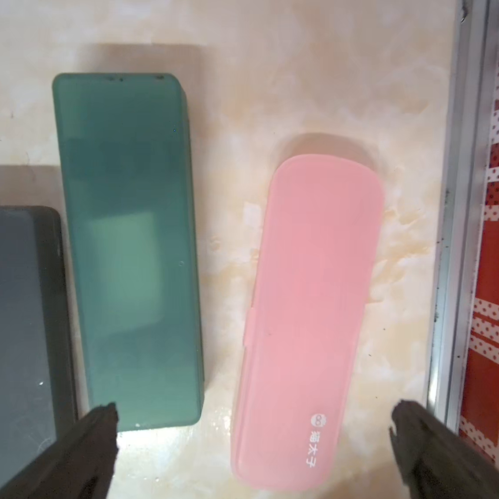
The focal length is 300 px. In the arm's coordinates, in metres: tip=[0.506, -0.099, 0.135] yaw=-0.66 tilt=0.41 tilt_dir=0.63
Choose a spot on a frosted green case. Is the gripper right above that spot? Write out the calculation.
Frosted green case: pixel (121, 114)
Spot straight below the gripper: (238, 325)
Error right in the picture ≈ -0.068 m
Error up in the picture ≈ 0.120 m
Picture right, in the arm's axes = (cos(yaw), sin(yaw)) = (cos(-0.66), sin(-0.66)) = (0.790, -0.613)
Picture up, in the arm's axes = (-sin(yaw), cos(yaw)) = (0.613, 0.790)
Move = error right × picture right + error up × picture up = -0.068 × (0.790, -0.613) + 0.120 × (0.613, 0.790) = (0.020, 0.136) m
Goal = tip + move = (0.506, -0.099) + (0.020, 0.136) = (0.526, 0.037) m
Distance to move = √(0.020² + 0.136²) = 0.137 m
Lined up (within 0.02 m)? 0.137 ≥ 0.02, so no
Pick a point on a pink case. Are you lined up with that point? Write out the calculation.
Pink case: pixel (327, 201)
Spot straight below the gripper: (238, 325)
Error right in the picture ≈ 0.059 m
Error up in the picture ≈ 0.082 m
Picture right, in the arm's axes = (cos(yaw), sin(yaw)) = (cos(-0.66), sin(-0.66)) = (0.790, -0.613)
Picture up, in the arm's axes = (-sin(yaw), cos(yaw)) = (0.613, 0.790)
Move = error right × picture right + error up × picture up = 0.059 × (0.790, -0.613) + 0.082 × (0.613, 0.790) = (0.097, 0.029) m
Goal = tip + move = (0.506, -0.099) + (0.097, 0.029) = (0.603, -0.070) m
Distance to move = √(0.097² + 0.029²) = 0.101 m
Lined up (within 0.02 m)? 0.101 ≥ 0.02, so no
